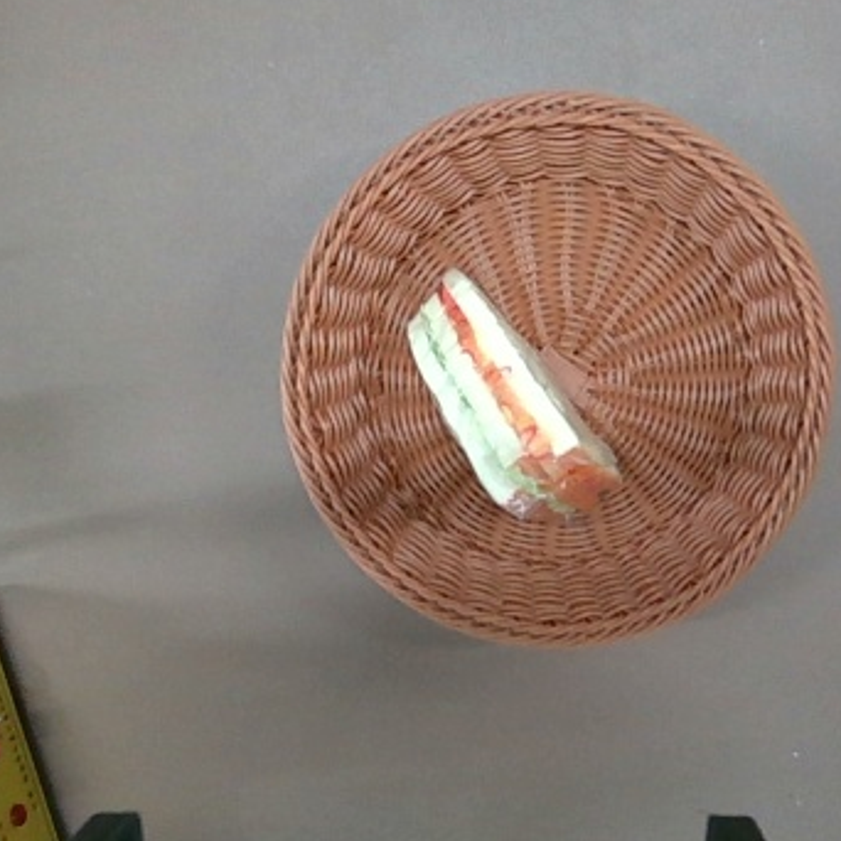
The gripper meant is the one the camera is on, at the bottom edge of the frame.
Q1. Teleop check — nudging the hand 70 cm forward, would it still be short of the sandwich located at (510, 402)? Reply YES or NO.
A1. NO

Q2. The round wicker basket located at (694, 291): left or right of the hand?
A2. right

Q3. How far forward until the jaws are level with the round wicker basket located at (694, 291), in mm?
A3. 391 mm

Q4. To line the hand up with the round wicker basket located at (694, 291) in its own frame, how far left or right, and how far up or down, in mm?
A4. 121 mm right / 119 mm up

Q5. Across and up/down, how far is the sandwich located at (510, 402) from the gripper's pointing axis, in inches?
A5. 0.7 in right / 2.4 in up

